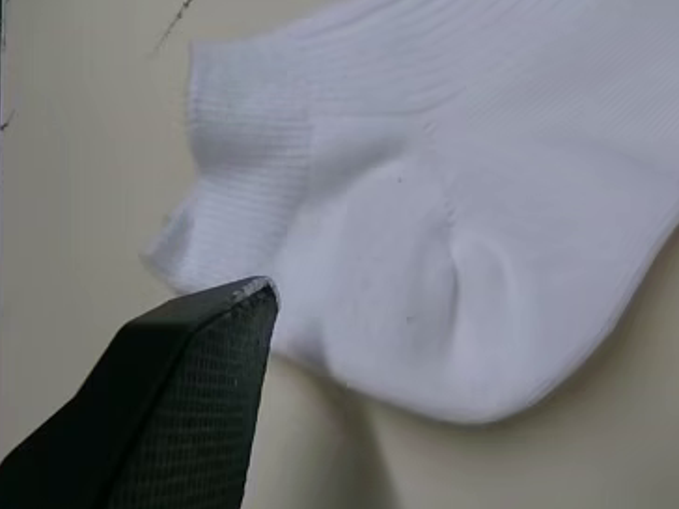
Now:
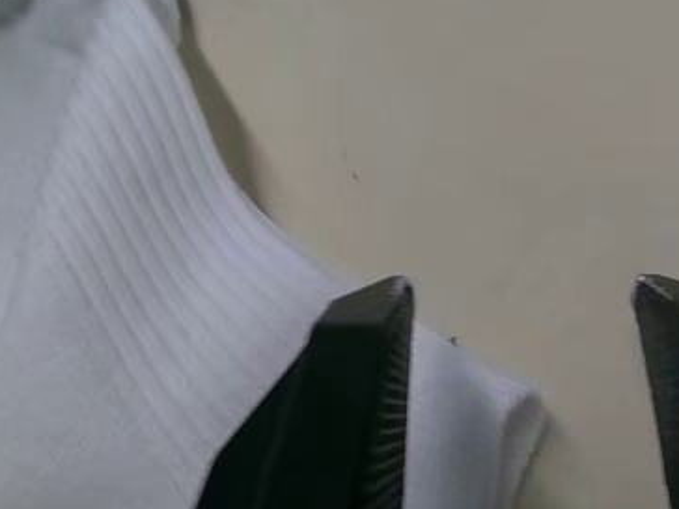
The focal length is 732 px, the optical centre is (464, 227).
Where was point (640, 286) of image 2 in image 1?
on the gripper
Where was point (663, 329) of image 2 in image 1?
on the gripper
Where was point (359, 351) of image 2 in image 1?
on the gripper
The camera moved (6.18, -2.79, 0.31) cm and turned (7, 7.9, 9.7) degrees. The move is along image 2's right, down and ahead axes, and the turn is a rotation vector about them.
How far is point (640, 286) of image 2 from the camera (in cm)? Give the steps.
Same point in image 1: it moves with the camera, so can't triangulate
Depth by eye ≈ 10.5 cm
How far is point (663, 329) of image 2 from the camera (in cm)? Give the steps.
Same point in image 1: it moves with the camera, so can't triangulate
Depth by eye ≈ 9.2 cm
